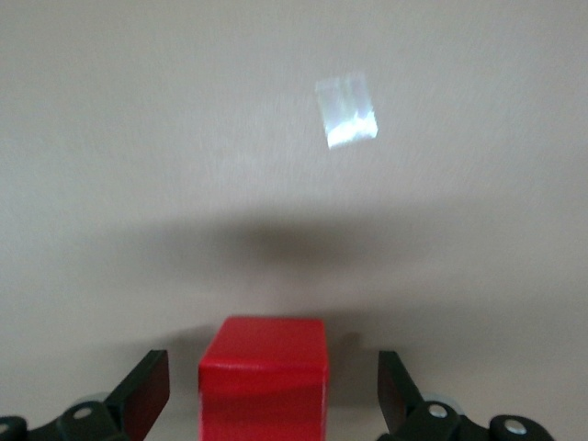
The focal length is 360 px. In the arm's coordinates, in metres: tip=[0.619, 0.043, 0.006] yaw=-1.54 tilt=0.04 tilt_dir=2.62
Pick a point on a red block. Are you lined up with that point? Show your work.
Red block: pixel (264, 377)
Spot straight below the gripper: (274, 359)
Gap right in the picture ≈ -0.001 m
Gap up in the picture ≈ 0.009 m (measured parallel to the ground, though from here the point appears below the landing spot)
Picture right, in the arm's axes = (cos(yaw), sin(yaw)) = (cos(-1.54), sin(-1.54)) = (0.031, -1.000)
Picture up, in the arm's axes = (-sin(yaw), cos(yaw)) = (1.000, 0.031)
Move = gap right * picture right + gap up * picture up = -0.001 * (0.031, -1.000) + 0.009 * (1.000, 0.031) = (0.009, 0.001) m
Target = tip + move = (0.619, 0.043) + (0.009, 0.001) = (0.628, 0.044) m
Distance to move = sqrt(0.009^2 + 0.001^2) = 0.009 m
Lined up (within 0.02 m)? 0.009 < 0.02, so yes
